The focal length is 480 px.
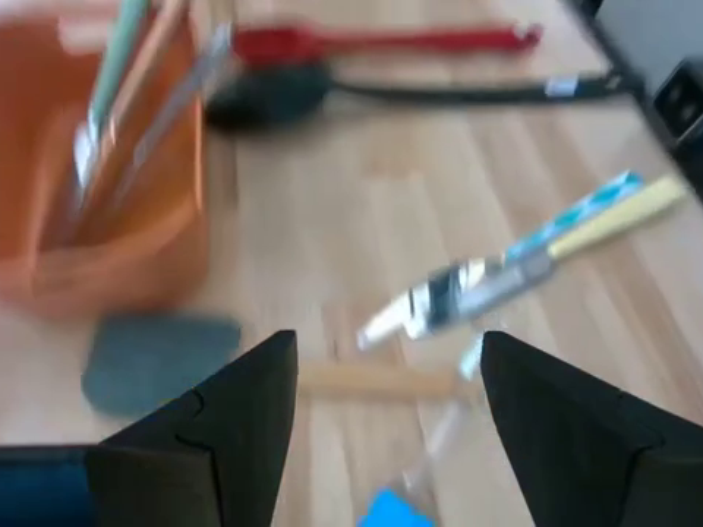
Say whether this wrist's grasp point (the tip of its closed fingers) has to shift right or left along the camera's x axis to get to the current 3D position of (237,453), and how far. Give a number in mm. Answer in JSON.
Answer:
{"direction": "left", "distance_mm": 25}

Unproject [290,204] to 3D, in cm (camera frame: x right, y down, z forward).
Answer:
(-4.2, -4.1, 32.9)

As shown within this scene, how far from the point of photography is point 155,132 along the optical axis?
11.91 inches

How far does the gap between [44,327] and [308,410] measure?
0.549 ft

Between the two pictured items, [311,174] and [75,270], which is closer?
[75,270]

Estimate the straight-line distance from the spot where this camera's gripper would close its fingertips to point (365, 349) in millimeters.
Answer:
170

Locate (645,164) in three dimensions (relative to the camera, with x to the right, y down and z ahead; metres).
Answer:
(0.217, -0.073, 0.350)

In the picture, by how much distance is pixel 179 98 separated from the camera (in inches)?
12.02

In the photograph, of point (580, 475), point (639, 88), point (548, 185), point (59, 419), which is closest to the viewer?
point (580, 475)

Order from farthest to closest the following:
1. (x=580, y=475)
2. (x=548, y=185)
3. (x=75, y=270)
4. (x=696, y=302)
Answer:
(x=548, y=185) → (x=696, y=302) → (x=75, y=270) → (x=580, y=475)

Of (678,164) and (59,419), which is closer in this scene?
(59,419)

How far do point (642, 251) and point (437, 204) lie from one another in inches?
5.44

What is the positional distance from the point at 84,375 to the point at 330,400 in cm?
14.0

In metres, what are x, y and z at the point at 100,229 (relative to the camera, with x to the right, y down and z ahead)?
(-0.162, -0.022, 0.303)

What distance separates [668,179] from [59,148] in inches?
17.08

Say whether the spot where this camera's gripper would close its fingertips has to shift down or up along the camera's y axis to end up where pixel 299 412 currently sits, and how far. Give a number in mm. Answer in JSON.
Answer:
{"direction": "down", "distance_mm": 61}

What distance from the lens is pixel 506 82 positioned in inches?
15.47

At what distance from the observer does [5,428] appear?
0.823ft

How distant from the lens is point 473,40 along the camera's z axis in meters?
0.41

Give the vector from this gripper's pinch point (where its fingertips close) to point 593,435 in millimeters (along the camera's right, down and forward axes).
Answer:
(25, 4, -44)

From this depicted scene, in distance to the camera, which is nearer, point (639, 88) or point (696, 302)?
point (696, 302)

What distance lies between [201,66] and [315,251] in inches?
5.60

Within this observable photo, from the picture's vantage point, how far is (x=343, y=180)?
340 millimetres

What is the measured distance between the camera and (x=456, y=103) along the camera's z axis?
378mm

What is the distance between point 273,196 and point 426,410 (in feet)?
0.57

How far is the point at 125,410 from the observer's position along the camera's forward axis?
25.4 centimetres

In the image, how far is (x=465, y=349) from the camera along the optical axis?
10.93 inches
